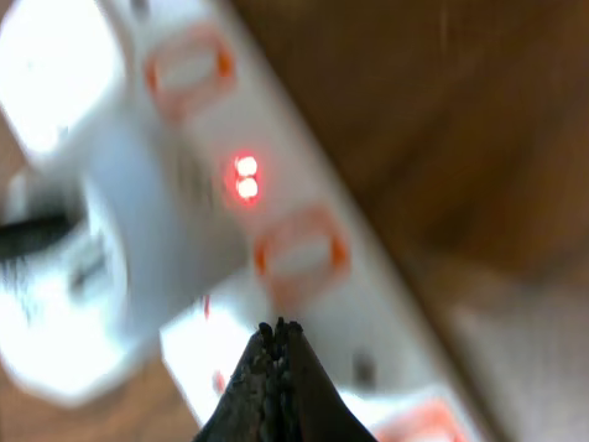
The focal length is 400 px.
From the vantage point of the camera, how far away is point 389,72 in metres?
0.107

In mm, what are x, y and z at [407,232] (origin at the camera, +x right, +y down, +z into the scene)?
(30, 3, 112)

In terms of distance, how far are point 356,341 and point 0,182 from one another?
0.166 meters

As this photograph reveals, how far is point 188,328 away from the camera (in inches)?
4.38

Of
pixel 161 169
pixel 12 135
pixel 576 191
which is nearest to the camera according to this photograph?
pixel 161 169

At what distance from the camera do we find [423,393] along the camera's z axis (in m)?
0.097

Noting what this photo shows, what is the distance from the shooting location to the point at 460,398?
0.105m

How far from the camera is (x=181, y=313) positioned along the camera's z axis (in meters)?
0.077

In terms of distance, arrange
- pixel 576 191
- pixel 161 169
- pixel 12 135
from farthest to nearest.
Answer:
pixel 12 135, pixel 576 191, pixel 161 169

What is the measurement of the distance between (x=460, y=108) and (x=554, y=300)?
53 mm

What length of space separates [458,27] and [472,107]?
0.019m

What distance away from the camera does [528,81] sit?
98 millimetres

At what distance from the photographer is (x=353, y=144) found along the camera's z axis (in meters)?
0.113

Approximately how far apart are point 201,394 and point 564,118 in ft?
0.385

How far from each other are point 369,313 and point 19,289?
80 mm

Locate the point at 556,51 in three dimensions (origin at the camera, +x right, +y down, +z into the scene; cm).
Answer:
(5.9, -3.9, 9.5)

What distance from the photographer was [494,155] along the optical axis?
0.336 ft

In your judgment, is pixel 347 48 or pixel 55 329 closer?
pixel 55 329

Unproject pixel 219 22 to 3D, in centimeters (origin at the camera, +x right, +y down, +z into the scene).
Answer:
(-1.9, -5.1, 10.2)

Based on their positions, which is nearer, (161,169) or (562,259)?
(161,169)

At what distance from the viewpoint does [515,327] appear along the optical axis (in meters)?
0.108

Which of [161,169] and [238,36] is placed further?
[238,36]

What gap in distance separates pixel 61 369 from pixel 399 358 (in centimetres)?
7.7
